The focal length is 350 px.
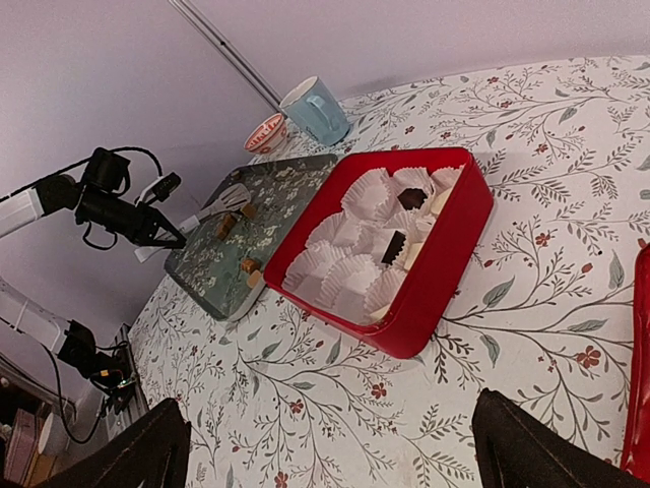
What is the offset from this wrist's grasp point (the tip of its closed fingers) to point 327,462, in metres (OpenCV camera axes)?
(-0.001, 0.126, 0.151)

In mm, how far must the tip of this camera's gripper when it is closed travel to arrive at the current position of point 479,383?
165

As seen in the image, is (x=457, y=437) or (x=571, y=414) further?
(x=457, y=437)

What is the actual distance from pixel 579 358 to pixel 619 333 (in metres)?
0.032

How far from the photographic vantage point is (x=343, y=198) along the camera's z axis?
413 mm

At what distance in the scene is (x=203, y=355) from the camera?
454 mm

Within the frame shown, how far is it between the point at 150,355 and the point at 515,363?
598mm

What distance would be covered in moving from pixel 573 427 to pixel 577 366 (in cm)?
4.0

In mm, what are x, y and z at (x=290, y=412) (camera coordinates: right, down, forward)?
(-34, 161, 301)

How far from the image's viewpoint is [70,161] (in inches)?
25.07

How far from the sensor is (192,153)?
2.686ft

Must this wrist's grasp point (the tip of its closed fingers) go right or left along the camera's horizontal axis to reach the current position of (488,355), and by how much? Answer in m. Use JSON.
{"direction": "right", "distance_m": 0.114}

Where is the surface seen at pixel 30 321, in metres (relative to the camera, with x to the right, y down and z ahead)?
(-0.534, 0.143, 0.454)

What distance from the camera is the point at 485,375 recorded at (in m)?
0.214

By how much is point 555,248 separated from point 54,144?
3.013 ft

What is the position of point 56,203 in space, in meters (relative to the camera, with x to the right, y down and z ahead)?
(-0.447, -0.064, 0.449)

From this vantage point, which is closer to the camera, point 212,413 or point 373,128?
point 212,413

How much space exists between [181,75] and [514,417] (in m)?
0.936

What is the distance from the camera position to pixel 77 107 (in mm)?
622

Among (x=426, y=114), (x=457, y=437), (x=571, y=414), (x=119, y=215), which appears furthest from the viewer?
(x=119, y=215)

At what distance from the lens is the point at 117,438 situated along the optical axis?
0.066m

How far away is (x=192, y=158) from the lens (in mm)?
821

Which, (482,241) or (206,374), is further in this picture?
(206,374)

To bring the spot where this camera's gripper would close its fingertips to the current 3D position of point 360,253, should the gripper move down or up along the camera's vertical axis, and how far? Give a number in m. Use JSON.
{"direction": "up", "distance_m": 0.041}

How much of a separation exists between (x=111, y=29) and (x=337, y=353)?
0.884 metres

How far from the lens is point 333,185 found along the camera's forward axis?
0.407 m

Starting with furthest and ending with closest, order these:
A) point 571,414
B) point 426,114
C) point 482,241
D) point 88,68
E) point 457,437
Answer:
point 88,68, point 426,114, point 482,241, point 457,437, point 571,414
